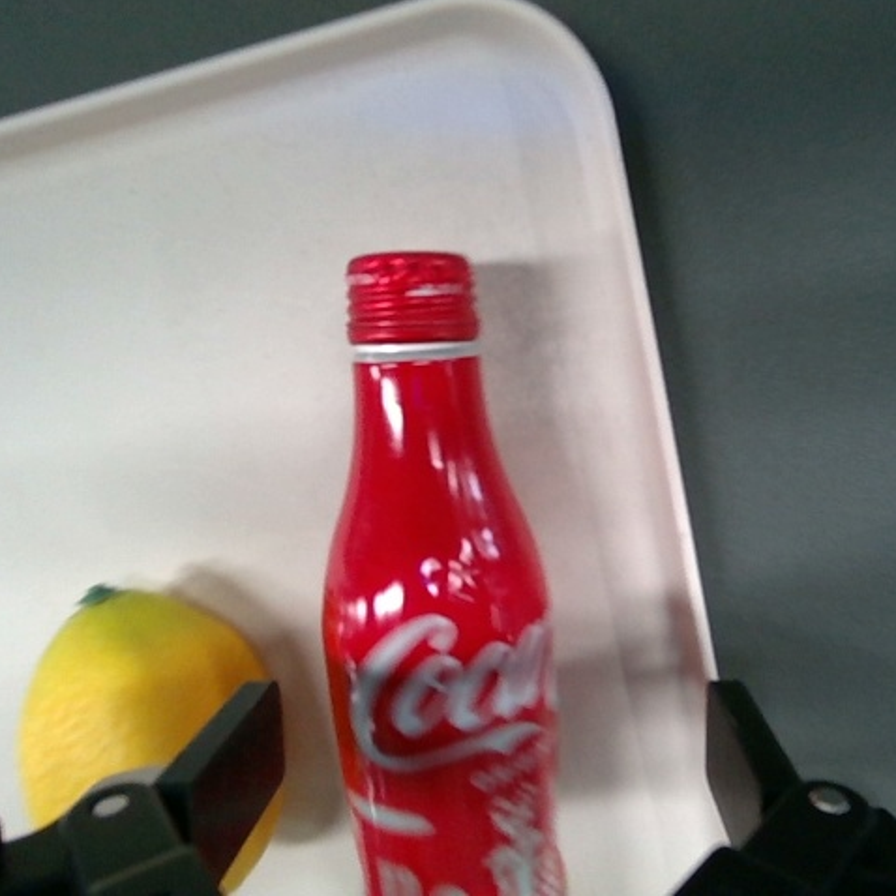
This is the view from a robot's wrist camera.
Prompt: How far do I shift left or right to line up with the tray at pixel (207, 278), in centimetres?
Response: Left 7.5 centimetres.

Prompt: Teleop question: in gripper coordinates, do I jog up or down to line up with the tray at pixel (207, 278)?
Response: Up.

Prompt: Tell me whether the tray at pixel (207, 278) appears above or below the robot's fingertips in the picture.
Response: Above.

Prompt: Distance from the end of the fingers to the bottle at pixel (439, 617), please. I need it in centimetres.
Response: 2.6 centimetres.

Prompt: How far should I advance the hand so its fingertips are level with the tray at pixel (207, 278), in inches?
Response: 1.7 inches.

